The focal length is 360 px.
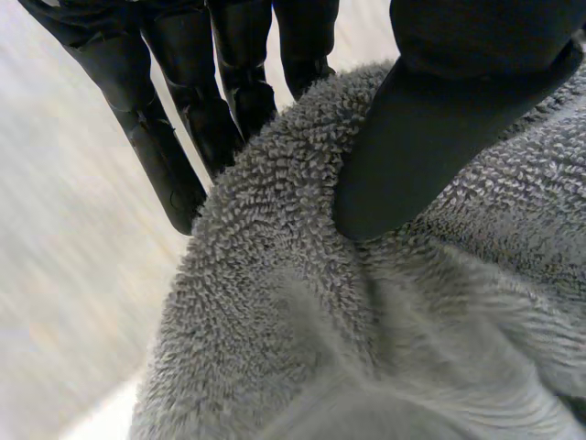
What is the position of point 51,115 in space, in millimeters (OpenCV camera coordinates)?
(-342, -151, 504)

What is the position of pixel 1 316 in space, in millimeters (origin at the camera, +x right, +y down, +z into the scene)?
(-395, 126, 481)

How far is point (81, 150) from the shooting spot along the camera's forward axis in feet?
1.708

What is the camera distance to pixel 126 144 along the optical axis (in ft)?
1.791

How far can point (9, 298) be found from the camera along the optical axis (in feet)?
1.591

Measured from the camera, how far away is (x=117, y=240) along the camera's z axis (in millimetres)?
542

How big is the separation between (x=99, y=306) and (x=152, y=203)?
0.171 meters

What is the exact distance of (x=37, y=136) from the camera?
496mm

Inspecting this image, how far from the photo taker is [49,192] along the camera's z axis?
19.83 inches

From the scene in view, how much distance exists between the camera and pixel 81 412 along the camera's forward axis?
0.522 m

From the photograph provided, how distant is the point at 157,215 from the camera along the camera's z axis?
56.6 cm

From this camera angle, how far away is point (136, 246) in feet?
1.816

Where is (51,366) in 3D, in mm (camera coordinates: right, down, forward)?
(-344, 204, 506)

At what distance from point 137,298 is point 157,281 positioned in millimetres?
37

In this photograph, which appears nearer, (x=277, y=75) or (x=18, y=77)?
(x=18, y=77)

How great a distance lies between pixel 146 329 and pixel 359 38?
677mm

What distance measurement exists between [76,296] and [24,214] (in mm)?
134

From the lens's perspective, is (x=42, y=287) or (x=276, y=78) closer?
(x=42, y=287)

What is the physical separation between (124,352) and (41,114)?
366 mm

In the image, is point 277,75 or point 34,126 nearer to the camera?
point 34,126

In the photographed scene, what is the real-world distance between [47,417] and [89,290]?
18.4 cm
